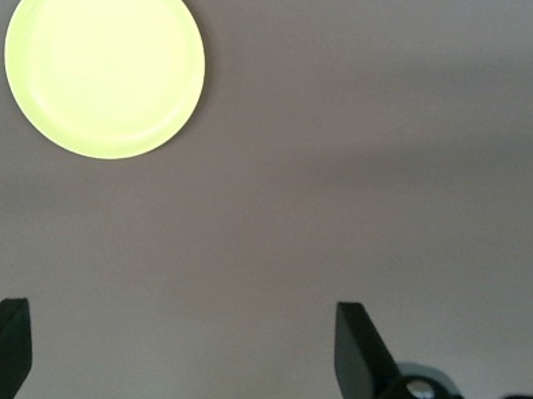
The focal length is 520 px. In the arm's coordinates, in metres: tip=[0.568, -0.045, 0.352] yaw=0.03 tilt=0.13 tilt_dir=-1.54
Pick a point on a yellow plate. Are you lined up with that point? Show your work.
Yellow plate: pixel (105, 54)
Spot straight below the gripper: (207, 99)
Gap right in the image ~ -0.096 m
Gap up in the image ~ 0.046 m
Image right, in the arm's axes = (cos(yaw), sin(yaw)) = (cos(0.03), sin(0.03)) = (1.000, 0.030)
Image up, in the arm's axes = (-sin(yaw), cos(yaw)) = (-0.030, 1.000)
Move = gap right * image right + gap up * image up = -0.096 * (1.000, 0.030) + 0.046 * (-0.030, 1.000) = (-0.097, 0.043) m
New position = tip + move = (0.568, -0.045) + (-0.097, 0.043) = (0.471, -0.002) m
Distance to move = sqrt((-0.097)**2 + 0.043**2) = 0.106 m
Lined up (within 0.02 m)? 0.106 >= 0.02, so no
